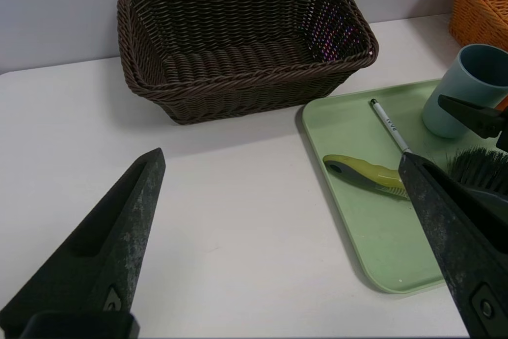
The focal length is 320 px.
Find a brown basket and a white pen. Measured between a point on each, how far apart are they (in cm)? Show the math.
Brown basket: pixel (231, 53), depth ≈ 49.2 cm
White pen: pixel (376, 105), depth ≈ 44.7 cm
Offset in the image plane ≈ 22.7 cm
Depth offset = 49.2 − 44.7 = 4.5 cm
Total distance = √(offset in the image plane² + depth offset²) = √(22.7² + 4.5²) = 23.1 cm
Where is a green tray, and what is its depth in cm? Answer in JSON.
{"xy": [345, 130], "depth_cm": 43.1}
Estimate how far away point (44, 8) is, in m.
0.413
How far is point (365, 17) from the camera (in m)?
0.552
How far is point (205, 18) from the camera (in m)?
0.458
